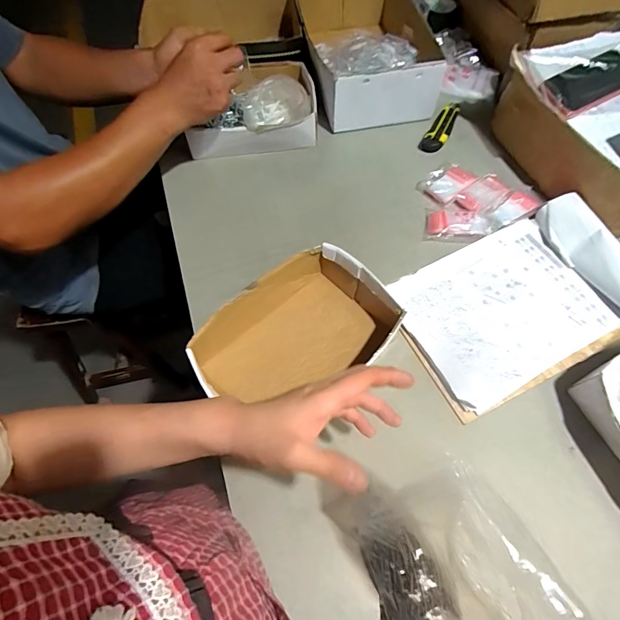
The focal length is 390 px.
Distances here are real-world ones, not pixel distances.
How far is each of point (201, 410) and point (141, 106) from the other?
397 millimetres

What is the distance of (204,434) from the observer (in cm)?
31.9

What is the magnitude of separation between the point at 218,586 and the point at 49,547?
14.5 cm

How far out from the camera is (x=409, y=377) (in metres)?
0.347

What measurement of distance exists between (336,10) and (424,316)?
0.632m

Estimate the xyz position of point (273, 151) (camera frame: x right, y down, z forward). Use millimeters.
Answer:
(-61, -274, 691)

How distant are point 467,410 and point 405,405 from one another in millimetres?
76

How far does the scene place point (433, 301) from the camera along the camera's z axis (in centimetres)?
54.6

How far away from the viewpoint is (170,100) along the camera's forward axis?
0.523m

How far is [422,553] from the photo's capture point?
1.314 ft

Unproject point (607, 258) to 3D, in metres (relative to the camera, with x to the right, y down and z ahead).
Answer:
(0.418, -0.071, 0.533)

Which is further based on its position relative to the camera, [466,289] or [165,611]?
[466,289]

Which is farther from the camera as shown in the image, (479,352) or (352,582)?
(479,352)

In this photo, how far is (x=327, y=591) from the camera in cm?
39.4

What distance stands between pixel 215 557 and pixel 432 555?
0.712 ft

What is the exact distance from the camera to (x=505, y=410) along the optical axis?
0.475 m

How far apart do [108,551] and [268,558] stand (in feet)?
0.701

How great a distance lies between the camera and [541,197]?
0.634 metres

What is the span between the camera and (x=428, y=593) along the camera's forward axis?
0.390 m

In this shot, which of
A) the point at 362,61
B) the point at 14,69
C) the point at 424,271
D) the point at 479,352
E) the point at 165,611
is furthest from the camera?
the point at 14,69

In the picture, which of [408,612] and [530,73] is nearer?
[408,612]

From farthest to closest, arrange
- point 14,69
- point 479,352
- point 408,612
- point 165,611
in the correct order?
point 14,69
point 479,352
point 408,612
point 165,611

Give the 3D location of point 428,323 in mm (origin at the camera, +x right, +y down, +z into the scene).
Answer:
(164, 19, 530)
